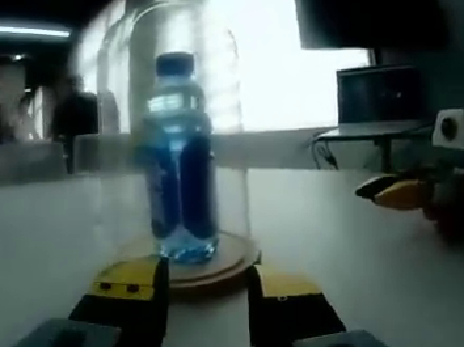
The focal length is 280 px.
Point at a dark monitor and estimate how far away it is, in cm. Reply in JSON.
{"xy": [353, 4], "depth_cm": 85.5}
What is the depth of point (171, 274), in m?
0.23
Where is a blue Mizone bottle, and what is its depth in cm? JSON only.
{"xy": [178, 125], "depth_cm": 25.0}
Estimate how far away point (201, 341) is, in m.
0.15
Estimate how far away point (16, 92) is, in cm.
395.3
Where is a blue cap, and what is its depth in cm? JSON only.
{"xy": [172, 63], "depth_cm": 26.2}
